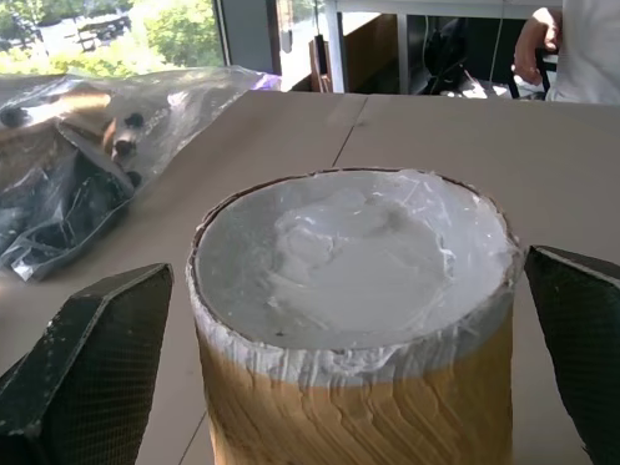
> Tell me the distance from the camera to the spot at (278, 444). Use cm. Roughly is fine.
around 7 centimeters
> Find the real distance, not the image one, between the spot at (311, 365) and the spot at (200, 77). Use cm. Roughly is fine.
around 53 centimeters
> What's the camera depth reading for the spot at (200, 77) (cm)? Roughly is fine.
around 55 centimeters
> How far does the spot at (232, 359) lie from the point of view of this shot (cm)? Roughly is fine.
around 7 centimeters
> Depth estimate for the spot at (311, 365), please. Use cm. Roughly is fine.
around 6 centimeters
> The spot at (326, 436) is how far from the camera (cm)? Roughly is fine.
around 7 centimeters
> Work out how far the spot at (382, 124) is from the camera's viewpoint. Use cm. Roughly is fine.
around 51 centimeters
